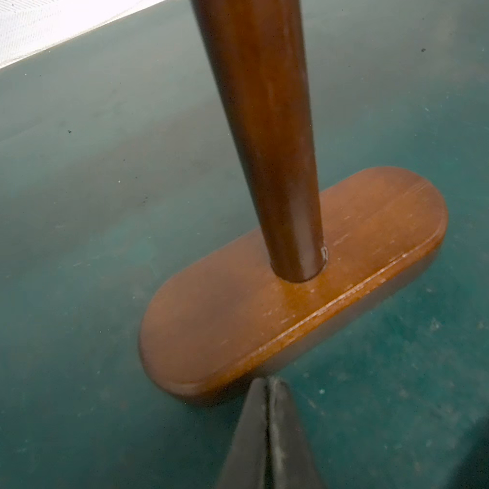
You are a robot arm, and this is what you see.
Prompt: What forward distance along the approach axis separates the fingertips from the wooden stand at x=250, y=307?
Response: Estimated 24 millimeters.

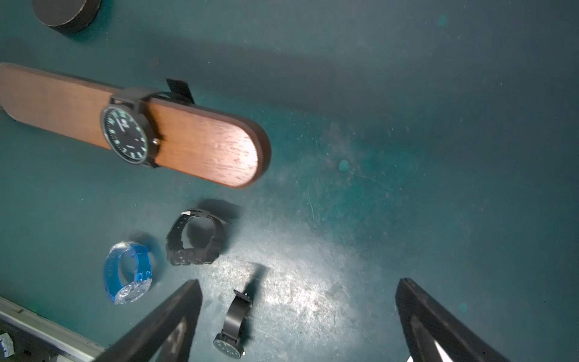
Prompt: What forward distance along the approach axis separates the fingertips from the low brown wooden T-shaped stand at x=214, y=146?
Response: Estimated 70 millimeters.

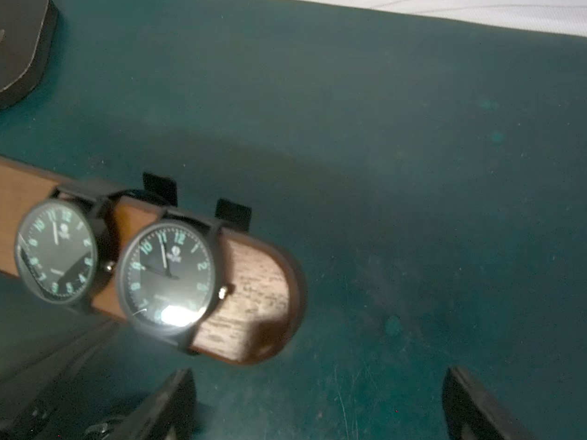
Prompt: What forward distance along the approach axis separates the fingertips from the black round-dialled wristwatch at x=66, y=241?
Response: Estimated 42 millimeters.

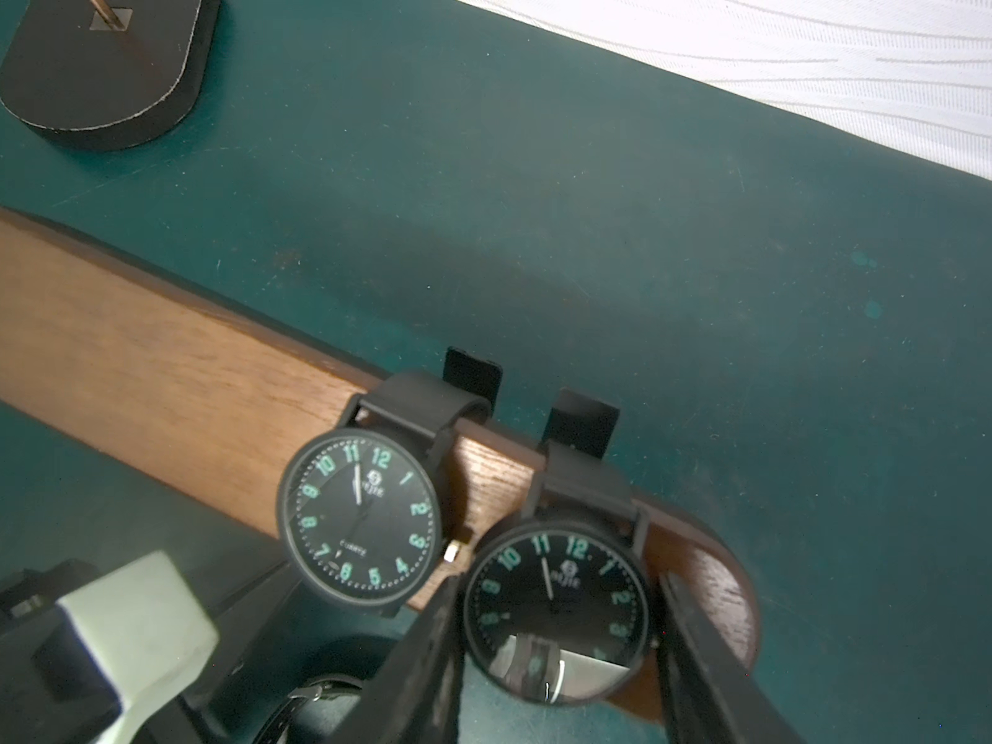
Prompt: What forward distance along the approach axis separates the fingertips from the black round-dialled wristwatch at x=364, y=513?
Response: Estimated 8 millimeters.

